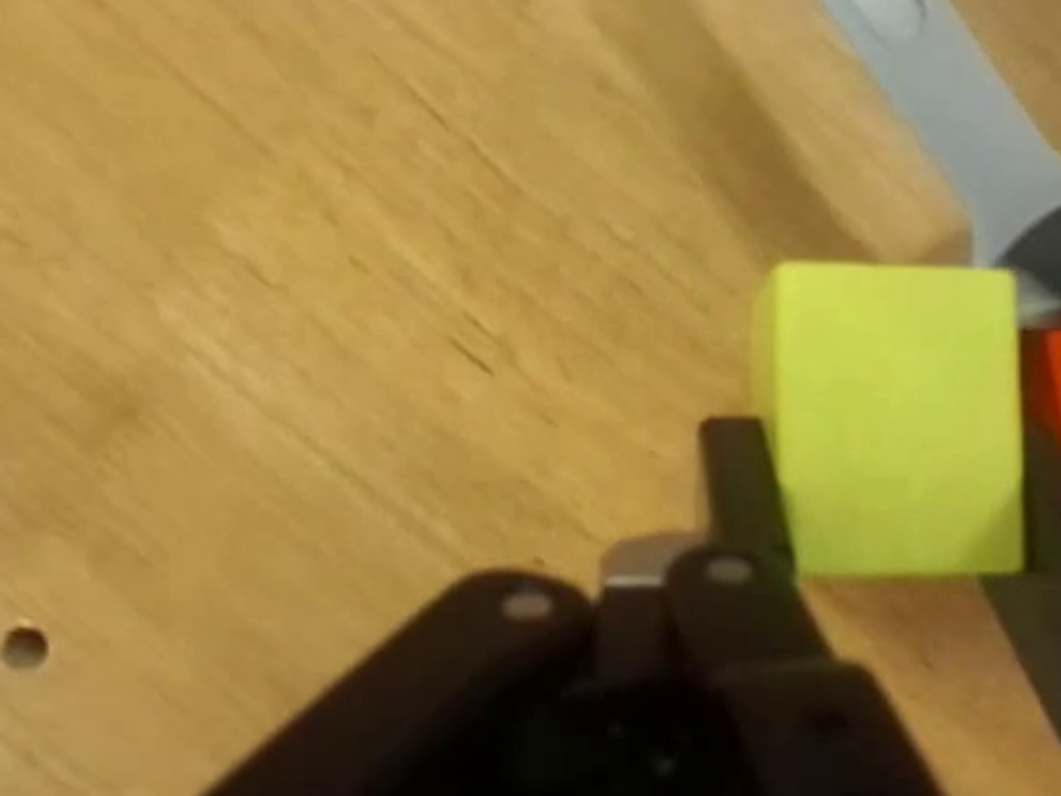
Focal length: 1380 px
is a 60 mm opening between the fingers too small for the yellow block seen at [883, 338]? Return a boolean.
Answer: False
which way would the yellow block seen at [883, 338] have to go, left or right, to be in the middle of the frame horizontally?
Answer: Left.
